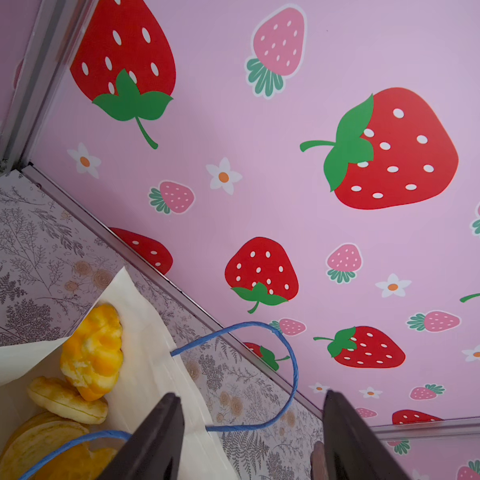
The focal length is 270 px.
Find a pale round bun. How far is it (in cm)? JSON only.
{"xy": [51, 392], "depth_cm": 33.3}
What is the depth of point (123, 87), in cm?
40.3
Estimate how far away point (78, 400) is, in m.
0.340
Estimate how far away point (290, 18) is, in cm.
31.4
